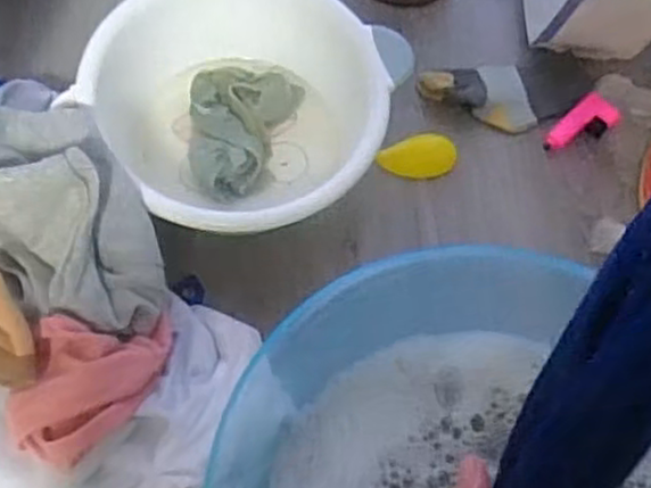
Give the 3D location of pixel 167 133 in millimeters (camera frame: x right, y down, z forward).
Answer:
(-146, -102, 763)

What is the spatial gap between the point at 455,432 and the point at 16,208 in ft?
1.191

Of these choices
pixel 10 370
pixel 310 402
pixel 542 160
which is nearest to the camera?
pixel 10 370

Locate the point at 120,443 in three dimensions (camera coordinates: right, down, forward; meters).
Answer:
(-0.143, 0.139, 0.567)

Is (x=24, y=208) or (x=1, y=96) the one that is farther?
(x=1, y=96)

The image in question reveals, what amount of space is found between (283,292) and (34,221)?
0.229m

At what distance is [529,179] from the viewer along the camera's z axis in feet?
2.527

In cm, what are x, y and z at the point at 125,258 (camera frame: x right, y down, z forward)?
(-14.8, 1.1, 60.5)

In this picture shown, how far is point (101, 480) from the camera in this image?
565 mm

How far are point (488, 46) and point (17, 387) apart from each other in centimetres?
55.3

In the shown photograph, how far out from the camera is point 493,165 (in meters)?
0.776

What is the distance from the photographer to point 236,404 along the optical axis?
1.763 ft

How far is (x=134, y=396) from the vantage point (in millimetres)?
562

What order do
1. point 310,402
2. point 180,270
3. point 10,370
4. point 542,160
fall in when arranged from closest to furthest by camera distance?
point 10,370, point 310,402, point 180,270, point 542,160

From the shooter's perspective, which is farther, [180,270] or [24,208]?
[180,270]

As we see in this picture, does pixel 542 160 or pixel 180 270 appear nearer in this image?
pixel 180 270

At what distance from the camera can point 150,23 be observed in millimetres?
749

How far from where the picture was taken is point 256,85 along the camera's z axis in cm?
76.1

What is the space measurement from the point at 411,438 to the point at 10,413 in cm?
29.0

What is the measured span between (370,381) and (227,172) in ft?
0.735

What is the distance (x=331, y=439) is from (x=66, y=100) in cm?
34.1

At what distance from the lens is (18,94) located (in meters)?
0.707

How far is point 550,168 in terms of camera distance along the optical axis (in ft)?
2.569
